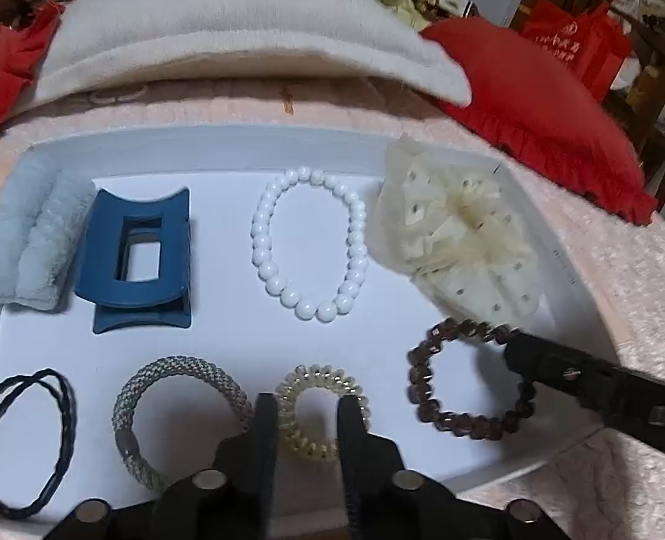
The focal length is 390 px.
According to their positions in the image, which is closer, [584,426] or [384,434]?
[384,434]

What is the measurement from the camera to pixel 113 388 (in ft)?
0.446

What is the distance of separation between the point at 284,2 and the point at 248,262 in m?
0.225

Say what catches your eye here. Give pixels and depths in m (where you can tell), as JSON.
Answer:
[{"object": "brown bead bracelet", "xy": [469, 378]}, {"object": "cream dotted scrunchie", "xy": [460, 237], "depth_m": 0.202}, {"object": "silver mesh bracelet", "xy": [176, 414]}, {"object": "pale blue fluffy scrunchie", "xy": [26, 246], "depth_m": 0.129}, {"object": "white bead bracelet", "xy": [310, 244]}, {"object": "clear spiral hair tie", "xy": [321, 407]}]

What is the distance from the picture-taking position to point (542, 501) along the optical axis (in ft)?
0.492

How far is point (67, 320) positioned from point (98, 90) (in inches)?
9.26

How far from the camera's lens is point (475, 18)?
0.468 meters

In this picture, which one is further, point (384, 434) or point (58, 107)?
point (58, 107)

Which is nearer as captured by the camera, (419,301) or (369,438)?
(369,438)

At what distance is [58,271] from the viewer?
5.43 inches

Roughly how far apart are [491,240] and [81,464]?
0.230 metres

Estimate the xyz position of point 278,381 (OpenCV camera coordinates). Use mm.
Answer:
(-23, 47, 158)

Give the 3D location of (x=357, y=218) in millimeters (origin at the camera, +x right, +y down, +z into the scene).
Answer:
(15, -30, 227)

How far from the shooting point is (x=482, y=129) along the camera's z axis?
359 mm

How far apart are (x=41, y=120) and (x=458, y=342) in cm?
33.7

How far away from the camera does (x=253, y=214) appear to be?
0.217 m

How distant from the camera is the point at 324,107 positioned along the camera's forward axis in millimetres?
325

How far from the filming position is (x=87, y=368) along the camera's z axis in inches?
5.41
